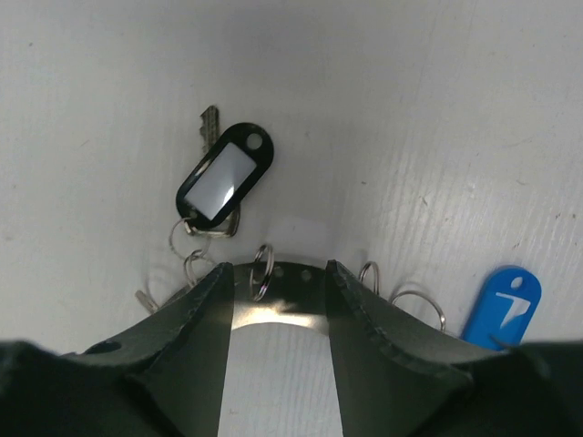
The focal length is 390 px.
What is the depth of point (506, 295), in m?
0.159
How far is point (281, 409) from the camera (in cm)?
18.5
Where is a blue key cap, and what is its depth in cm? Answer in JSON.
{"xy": [504, 305], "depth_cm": 16.0}
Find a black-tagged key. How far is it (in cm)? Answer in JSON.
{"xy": [223, 179], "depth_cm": 16.3}
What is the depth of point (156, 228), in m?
0.172
